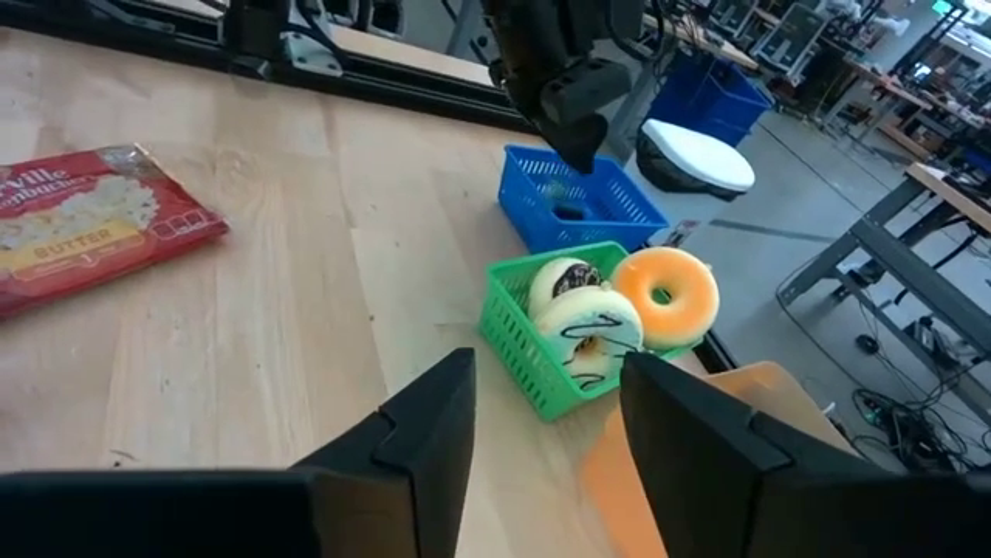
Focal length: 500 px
Quick check: if the gripper pushes 93 millimetres straight ahead, do the fingertips go beyond the green basket at (545, 382)? Return JSON.
Answer: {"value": false}
Assume the gripper stays where it is. Does the red food packet need to move right to align with it? Return JSON.
Answer: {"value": true}
moving the gripper 97 millimetres forward: do the fingertips end up short of the red food packet? Return JSON.
Answer: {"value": true}
In this image, which way should the gripper move vertically to get farther from the green basket at (545, 382)? Answer up or down. Return JSON.
Answer: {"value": "up"}
Seen from the wrist camera, is moving the green basket at (545, 382) toward the red food packet a move to the right or to the left? Return JSON.
Answer: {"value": "left"}
